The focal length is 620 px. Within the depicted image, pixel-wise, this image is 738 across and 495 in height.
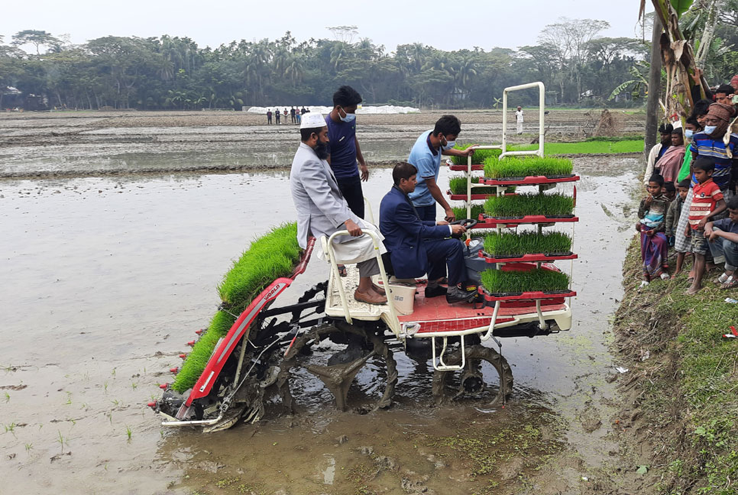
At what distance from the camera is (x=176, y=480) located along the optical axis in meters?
4.65

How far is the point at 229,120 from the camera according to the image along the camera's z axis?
5812cm

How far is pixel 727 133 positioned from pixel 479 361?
3254 millimetres

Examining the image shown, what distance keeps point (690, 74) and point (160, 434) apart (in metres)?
7.60

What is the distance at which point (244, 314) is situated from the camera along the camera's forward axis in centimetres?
495

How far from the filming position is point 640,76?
71.8 feet

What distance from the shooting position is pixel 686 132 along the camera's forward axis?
6895 mm

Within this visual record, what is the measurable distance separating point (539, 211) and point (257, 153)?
24855 millimetres

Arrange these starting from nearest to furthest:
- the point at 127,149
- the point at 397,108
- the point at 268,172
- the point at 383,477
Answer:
the point at 383,477
the point at 268,172
the point at 127,149
the point at 397,108

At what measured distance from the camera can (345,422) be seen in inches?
212

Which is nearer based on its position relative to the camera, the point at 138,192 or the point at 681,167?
the point at 681,167

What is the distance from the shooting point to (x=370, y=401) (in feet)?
19.0

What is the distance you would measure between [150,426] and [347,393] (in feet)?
5.92

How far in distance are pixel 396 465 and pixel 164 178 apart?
59.9 ft

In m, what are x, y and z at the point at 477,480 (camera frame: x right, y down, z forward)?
(0.78, 1.68, 4.45)

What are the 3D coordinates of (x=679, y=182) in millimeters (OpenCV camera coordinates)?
(3422, -711, 6781)

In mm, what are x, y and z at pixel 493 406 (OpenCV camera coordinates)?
(1117, 1418, 5504)

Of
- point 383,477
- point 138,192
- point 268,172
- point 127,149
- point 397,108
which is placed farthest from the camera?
point 397,108

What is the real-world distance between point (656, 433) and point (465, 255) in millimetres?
2160

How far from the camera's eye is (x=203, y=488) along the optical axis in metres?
4.53

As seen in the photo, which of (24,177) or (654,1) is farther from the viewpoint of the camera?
(24,177)

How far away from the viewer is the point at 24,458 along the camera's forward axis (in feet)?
16.4

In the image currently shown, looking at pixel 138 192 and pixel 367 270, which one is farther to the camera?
pixel 138 192
